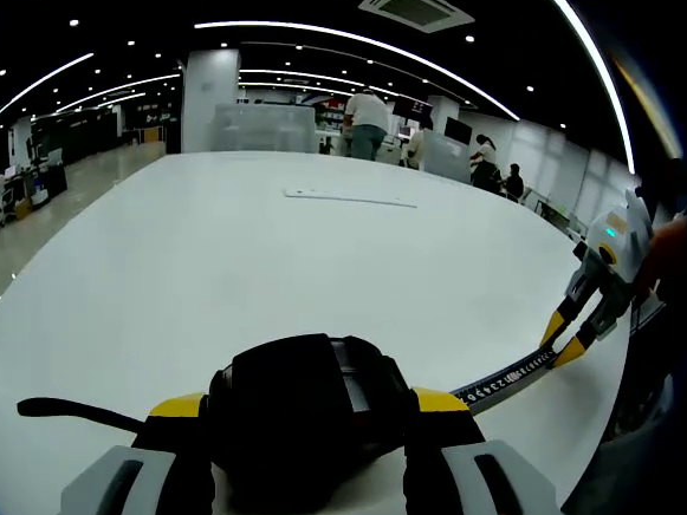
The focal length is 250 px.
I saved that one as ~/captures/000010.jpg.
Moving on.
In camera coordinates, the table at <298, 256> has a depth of 11.1 in.
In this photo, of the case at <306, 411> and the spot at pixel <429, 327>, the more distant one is the spot at pixel <429, 327>.
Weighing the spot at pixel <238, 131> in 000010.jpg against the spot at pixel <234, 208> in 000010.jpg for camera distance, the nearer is the spot at pixel <234, 208> in 000010.jpg.
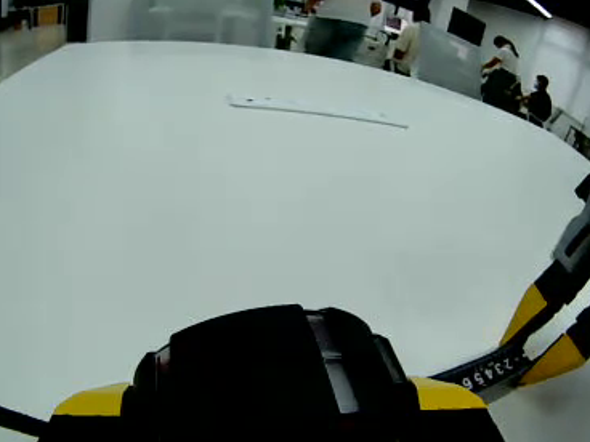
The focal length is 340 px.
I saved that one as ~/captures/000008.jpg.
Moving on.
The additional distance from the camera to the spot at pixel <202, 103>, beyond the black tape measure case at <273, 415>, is 14.0 in.
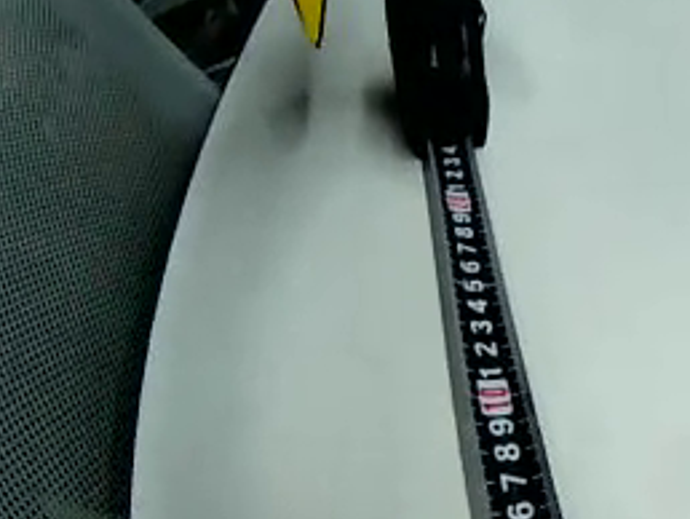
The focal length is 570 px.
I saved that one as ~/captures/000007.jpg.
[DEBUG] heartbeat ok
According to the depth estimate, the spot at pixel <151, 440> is 9.0 in from the camera.
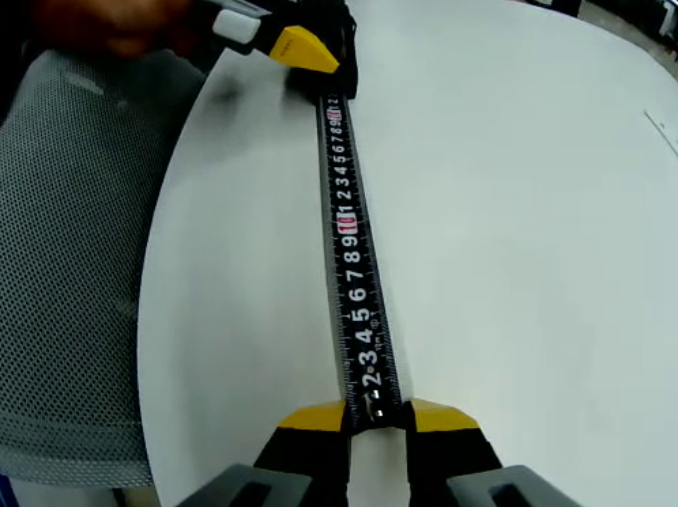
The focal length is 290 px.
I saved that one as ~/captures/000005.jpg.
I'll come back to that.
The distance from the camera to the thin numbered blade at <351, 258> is 5.6 in.
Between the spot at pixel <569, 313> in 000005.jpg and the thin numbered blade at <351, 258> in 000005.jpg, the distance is 5.1 in.
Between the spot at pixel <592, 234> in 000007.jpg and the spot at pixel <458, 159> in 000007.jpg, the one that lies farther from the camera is the spot at pixel <458, 159> in 000007.jpg.
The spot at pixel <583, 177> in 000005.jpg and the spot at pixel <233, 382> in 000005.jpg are 11.1 in apart.
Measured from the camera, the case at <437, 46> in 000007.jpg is 10.2 in away.
